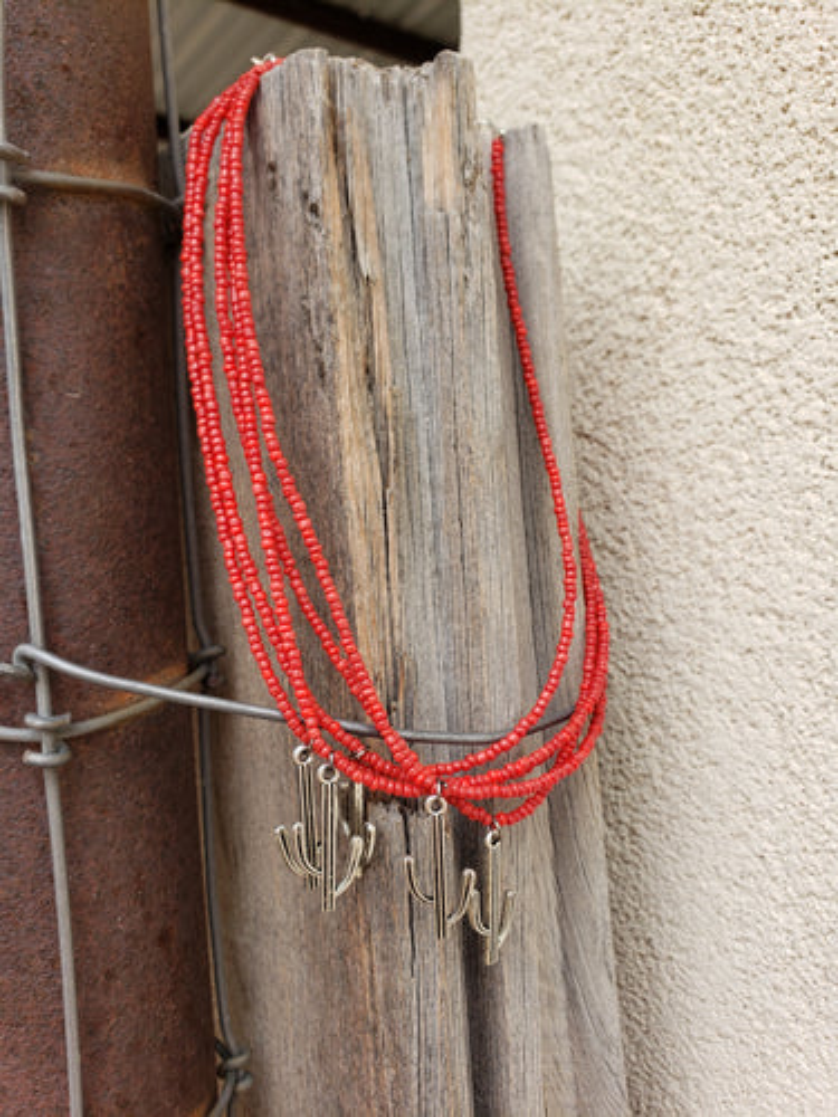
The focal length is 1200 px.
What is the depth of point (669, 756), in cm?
30.2
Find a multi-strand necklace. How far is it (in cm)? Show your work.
Position in the image: (329, 622)
Edges: (195, 126), (497, 943)
Apparent size = sqrt((497 - 195)^2 + (943 - 126)^2) = 871 px
Actual size: about 18.5 cm
Distance = focal length * actual size / apparent size = 1200 * 18.5 / 871 = 25.5 cm
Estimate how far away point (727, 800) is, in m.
0.290
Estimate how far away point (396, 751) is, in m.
0.244
